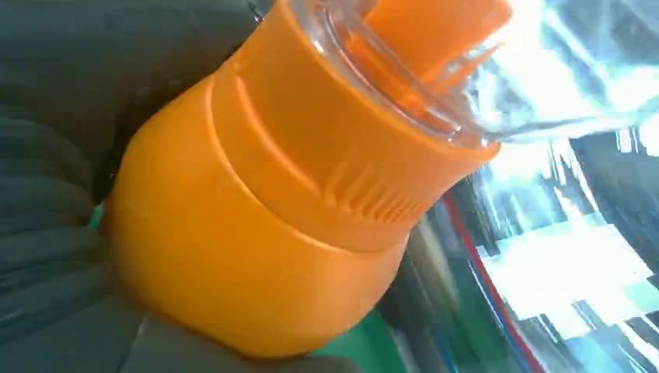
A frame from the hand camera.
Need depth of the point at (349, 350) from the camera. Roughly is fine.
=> Roughly 63 centimetres.
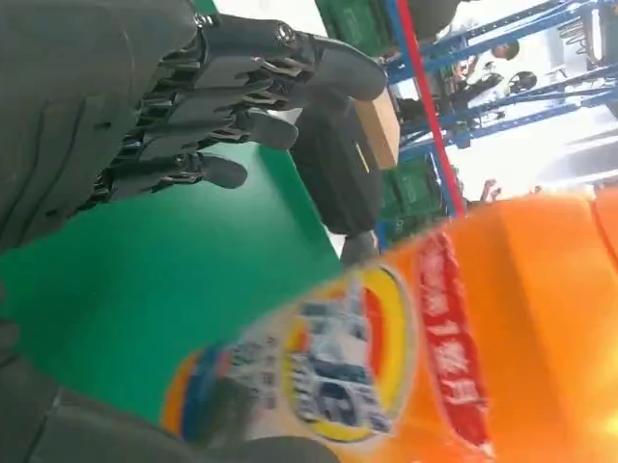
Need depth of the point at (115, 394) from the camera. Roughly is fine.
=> Roughly 35 centimetres.
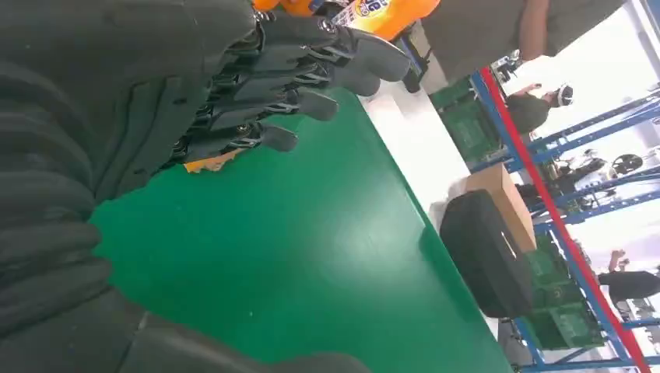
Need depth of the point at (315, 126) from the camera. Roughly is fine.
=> Roughly 54 centimetres.
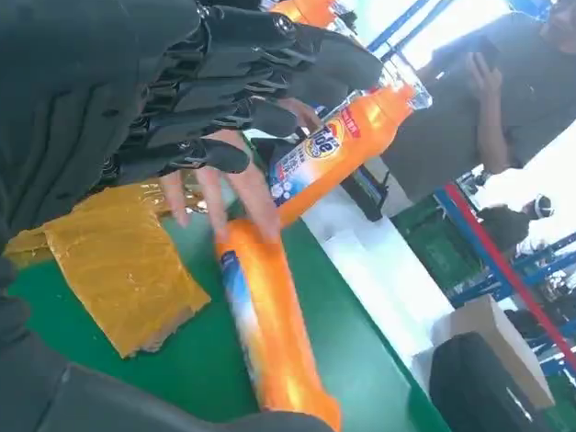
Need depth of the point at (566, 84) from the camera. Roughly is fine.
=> Roughly 116 centimetres.
